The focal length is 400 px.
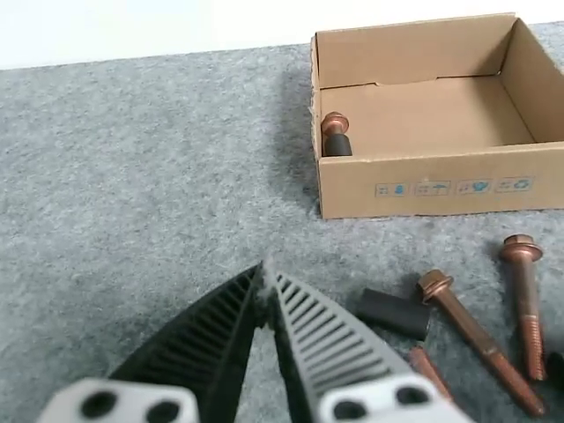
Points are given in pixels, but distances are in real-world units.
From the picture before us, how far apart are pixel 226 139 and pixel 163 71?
0.135 meters

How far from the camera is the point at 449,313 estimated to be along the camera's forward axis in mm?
196

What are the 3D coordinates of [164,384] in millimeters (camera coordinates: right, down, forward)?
(-24, 35, 81)

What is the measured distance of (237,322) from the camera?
101 millimetres

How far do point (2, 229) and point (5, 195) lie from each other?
36 mm

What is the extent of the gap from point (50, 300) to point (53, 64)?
1.013 ft

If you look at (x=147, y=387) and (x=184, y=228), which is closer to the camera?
(x=147, y=387)

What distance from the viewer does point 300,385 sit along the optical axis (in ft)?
0.277

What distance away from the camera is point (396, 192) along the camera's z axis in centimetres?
22.7

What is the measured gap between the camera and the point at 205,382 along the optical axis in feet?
0.269

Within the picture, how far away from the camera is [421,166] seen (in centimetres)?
21.1

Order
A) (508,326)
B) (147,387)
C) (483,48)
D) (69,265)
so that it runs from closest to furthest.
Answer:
1. (147,387)
2. (508,326)
3. (69,265)
4. (483,48)

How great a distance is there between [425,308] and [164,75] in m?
0.325

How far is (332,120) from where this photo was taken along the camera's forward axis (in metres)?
0.288

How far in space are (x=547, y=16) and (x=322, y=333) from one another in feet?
1.422

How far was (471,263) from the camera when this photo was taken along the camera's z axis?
22.1cm

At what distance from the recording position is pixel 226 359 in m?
0.088

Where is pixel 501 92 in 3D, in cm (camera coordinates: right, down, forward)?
(17.3, -9.5, 31.4)

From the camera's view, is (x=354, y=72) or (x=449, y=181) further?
(x=354, y=72)

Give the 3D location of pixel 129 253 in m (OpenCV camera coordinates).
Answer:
(-0.095, 0.026, 0.250)

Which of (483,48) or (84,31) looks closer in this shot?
(483,48)

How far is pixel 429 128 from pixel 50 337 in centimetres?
28.0

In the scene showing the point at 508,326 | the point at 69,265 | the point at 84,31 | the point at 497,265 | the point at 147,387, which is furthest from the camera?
the point at 84,31
